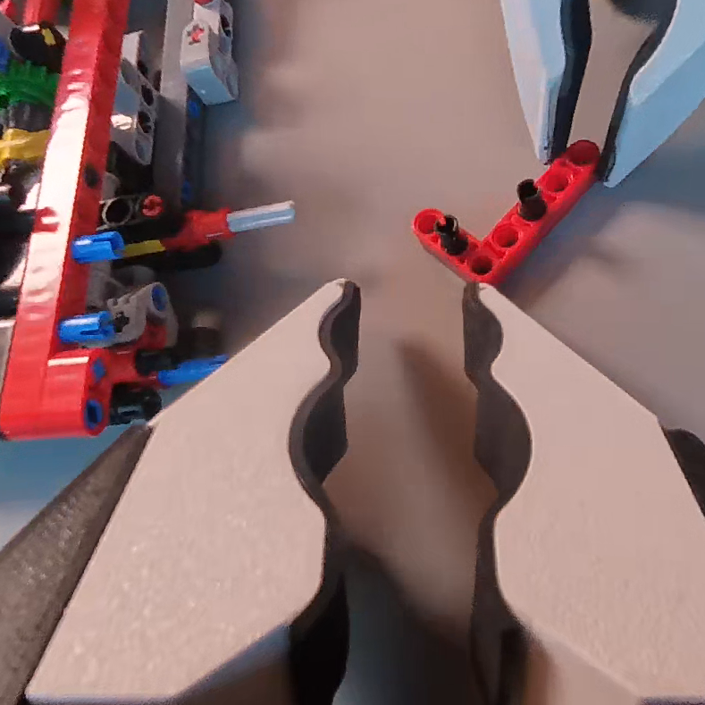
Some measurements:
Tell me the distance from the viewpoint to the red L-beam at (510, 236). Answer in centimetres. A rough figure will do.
Roughly 15 cm from the viewpoint.
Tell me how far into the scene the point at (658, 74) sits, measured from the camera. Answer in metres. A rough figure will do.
Approximately 0.13 m.
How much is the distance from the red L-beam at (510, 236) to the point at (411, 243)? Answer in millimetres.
I'd say 24 mm.
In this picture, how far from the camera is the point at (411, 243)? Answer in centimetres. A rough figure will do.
17 cm or so.
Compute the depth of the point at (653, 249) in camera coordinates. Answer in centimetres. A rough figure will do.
15 cm, roughly.
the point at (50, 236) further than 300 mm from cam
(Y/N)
N
